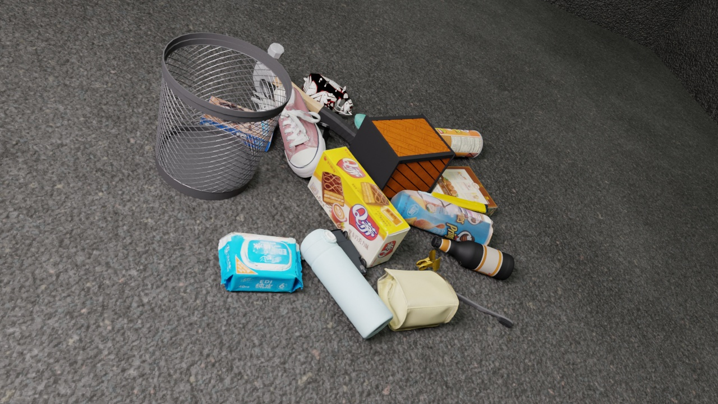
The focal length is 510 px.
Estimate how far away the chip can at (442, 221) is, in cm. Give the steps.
Opposite edges: (391, 199), (491, 236)
Real size parallel to the image plane ≈ 23.8 cm
Size in pixels = √((491 − 391)² + (236 − 199)²) = 107 px
Distance = focal length × real size / size in pixels = 510 × 23.8 / 107 = 113.4 cm
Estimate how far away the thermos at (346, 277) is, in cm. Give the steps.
Opposite edges: (309, 233), (380, 331)
Real size parallel to the image plane ≈ 21.3 cm
Size in pixels = √((380 − 309)² + (331 − 233)²) = 121 px
Distance = focal length × real size / size in pixels = 510 × 21.3 / 121 = 89.8 cm
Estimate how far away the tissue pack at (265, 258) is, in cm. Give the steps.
Opposite edges: (219, 262), (301, 262)
Real size parallel to the image plane ≈ 14.0 cm
Size in pixels = 301 − 219 = 82 px
Distance = focal length × real size / size in pixels = 510 × 14.0 / 82 = 87.1 cm
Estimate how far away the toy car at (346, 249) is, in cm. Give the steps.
Opposite edges: (336, 229), (366, 275)
Real size parallel to the image plane ≈ 10.5 cm
Size in pixels = √((366 − 336)² + (275 − 229)²) = 55 px
Distance = focal length × real size / size in pixels = 510 × 10.5 / 55 = 97.4 cm
